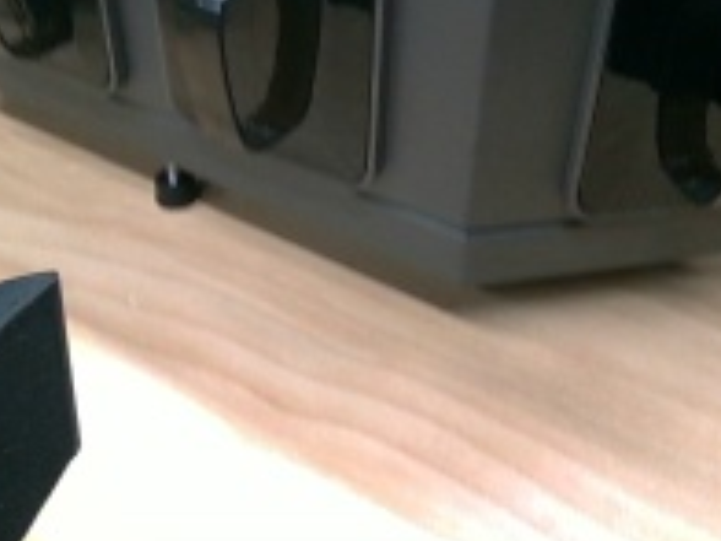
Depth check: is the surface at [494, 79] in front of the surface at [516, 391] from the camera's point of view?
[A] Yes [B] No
A

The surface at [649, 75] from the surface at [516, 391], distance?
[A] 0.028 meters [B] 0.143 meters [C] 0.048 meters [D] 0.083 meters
D

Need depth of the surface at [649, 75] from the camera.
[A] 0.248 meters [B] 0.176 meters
B

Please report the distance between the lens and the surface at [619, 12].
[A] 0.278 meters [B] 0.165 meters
B

